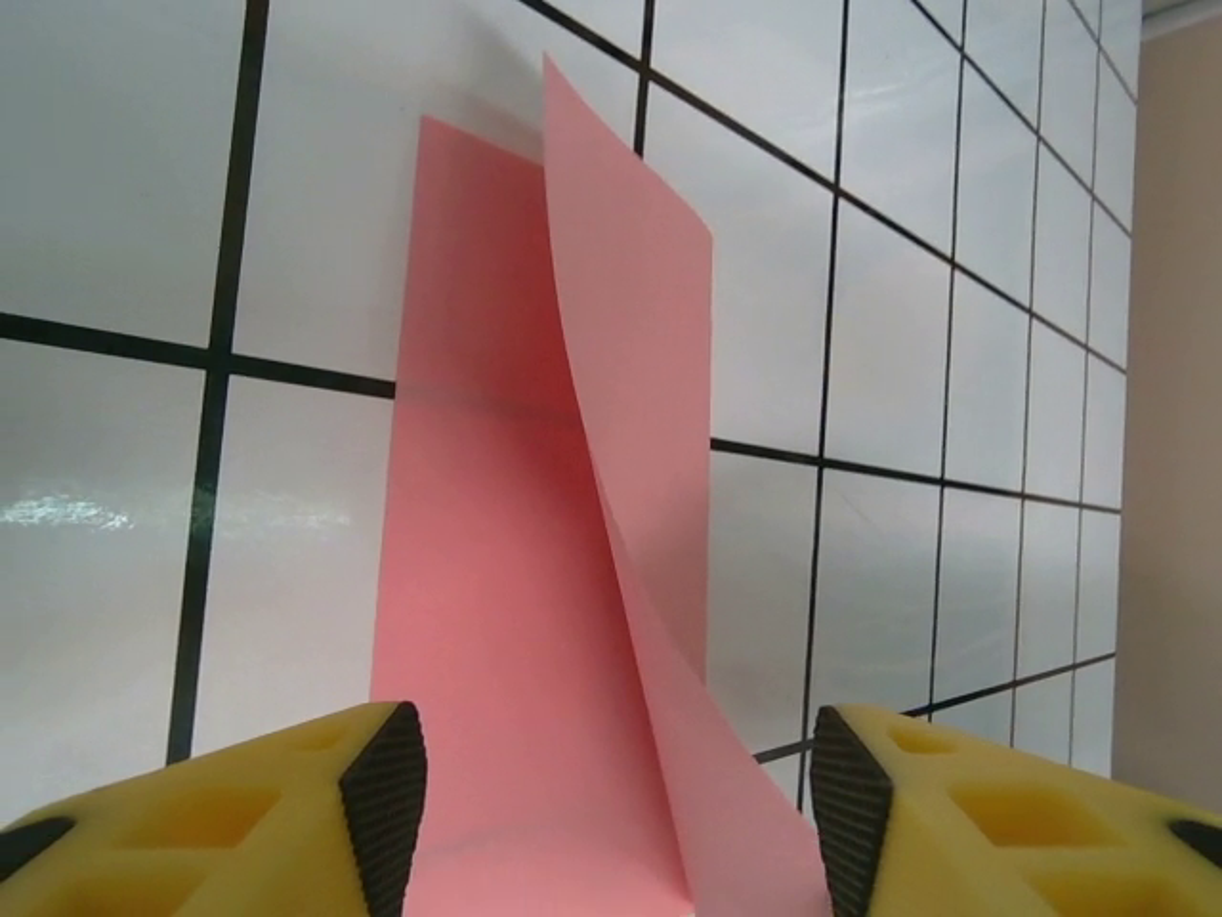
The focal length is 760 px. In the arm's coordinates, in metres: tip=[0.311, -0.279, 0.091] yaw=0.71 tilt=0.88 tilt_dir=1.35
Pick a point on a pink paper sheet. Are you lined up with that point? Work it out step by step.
Pink paper sheet: pixel (596, 788)
Where the gripper would land if lowered vertically: (335, 636)
Gap right in the picture ≈ 0.072 m
Gap up in the picture ≈ -0.051 m
Picture right, in the arm's axes = (cos(yaw), sin(yaw)) = (cos(0.71), sin(0.71)) = (0.758, 0.652)
Picture up, in the arm's axes = (-sin(yaw), cos(yaw)) = (-0.652, 0.758)
Move = gap right · picture right + gap up · picture up = 0.072 · (0.758, 0.652) + (-0.051) · (-0.652, 0.758) = (0.088, 0.008) m
New position = tip + move = (0.311, -0.279) + (0.088, 0.008) = (0.399, -0.271) m
Distance to move = √(0.088² + 0.008²) = 0.088 m
Lined up (within 0.02 m)? 0.088 ≥ 0.02, so no
